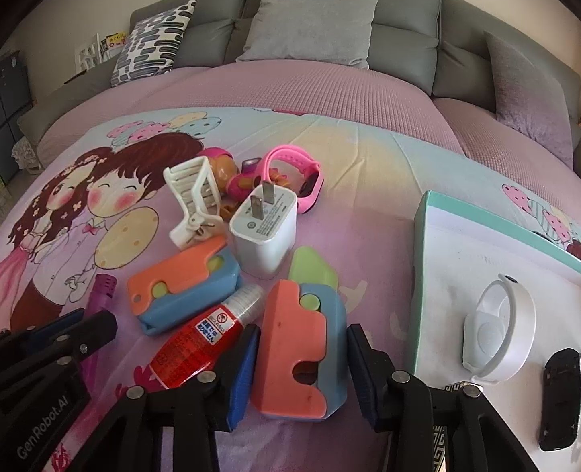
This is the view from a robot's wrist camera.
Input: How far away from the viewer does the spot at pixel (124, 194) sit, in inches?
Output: 8.0in
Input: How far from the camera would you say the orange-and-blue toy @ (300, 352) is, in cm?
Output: 9.8cm
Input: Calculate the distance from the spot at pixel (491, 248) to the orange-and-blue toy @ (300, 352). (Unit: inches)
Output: 7.0in
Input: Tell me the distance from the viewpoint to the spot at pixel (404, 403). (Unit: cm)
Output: 5.7cm
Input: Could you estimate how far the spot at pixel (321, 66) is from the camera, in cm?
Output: 55.3cm
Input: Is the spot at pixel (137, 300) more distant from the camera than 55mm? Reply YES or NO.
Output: YES
